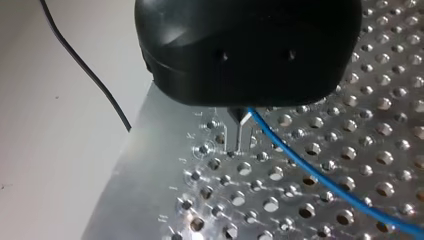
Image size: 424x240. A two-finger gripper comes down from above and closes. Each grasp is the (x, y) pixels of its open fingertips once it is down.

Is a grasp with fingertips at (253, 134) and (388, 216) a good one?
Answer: Yes

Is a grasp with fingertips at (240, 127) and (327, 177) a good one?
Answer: Yes

